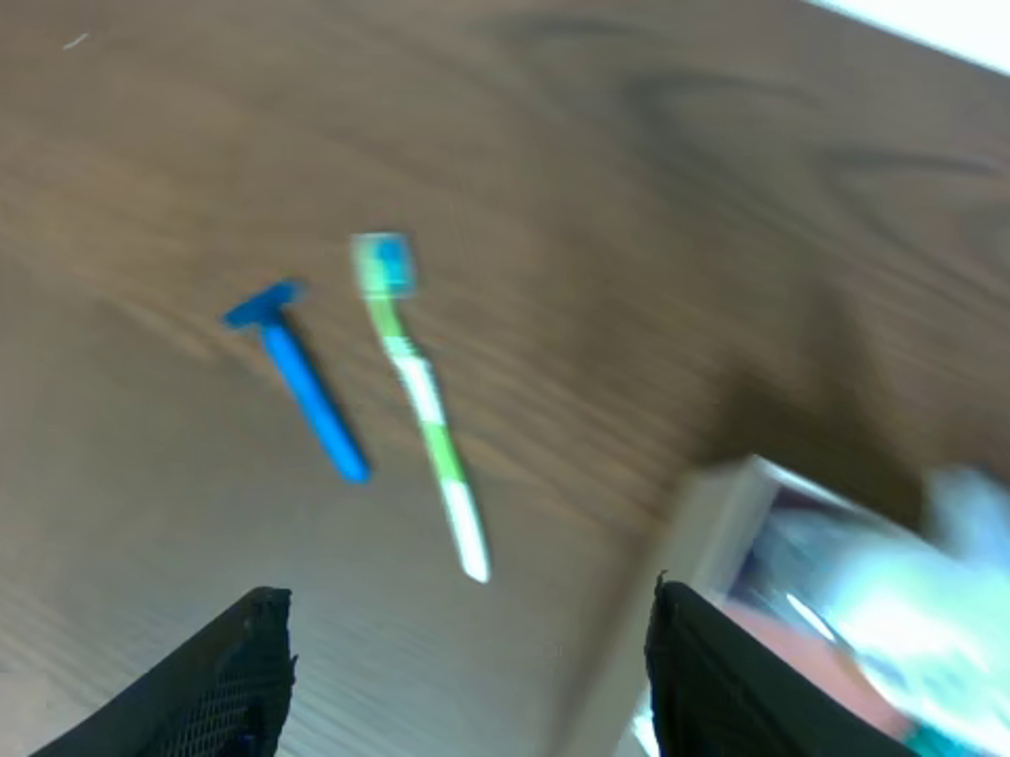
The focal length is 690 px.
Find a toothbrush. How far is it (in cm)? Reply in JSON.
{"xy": [381, 259], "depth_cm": 38.1}
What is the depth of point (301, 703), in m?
0.335
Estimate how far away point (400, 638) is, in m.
0.342
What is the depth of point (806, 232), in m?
0.386
